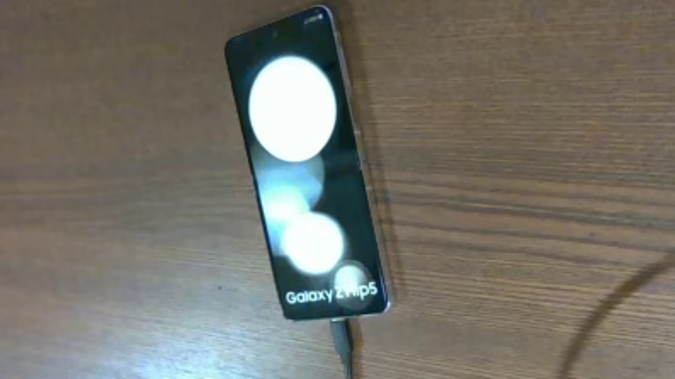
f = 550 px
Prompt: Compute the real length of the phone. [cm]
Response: ~16.5 centimeters

